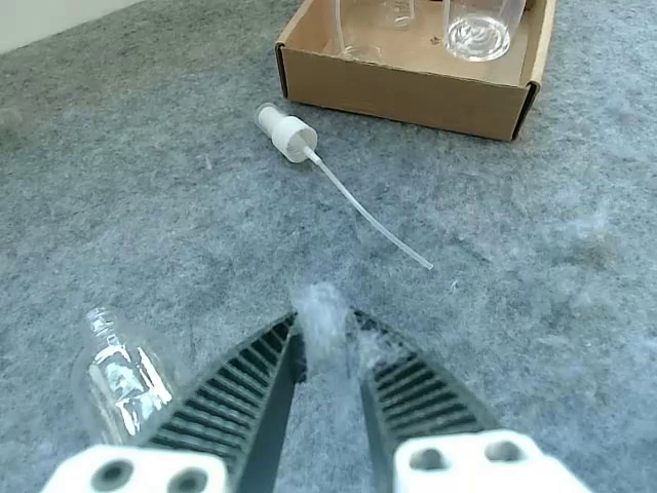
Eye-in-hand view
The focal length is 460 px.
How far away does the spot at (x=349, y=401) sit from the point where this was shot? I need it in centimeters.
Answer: Its depth is about 19.9 centimeters.
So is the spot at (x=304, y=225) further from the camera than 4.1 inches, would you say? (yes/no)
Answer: yes
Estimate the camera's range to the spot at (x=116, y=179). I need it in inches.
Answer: I'd estimate 11.3 inches.
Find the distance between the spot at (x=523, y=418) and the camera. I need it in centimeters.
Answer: Estimated at 18.9 centimeters.
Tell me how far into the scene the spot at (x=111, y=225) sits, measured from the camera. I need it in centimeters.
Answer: The spot at (x=111, y=225) sits about 26.6 centimeters away.
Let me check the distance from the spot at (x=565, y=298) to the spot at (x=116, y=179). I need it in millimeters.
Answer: Somewhere around 260 millimeters.
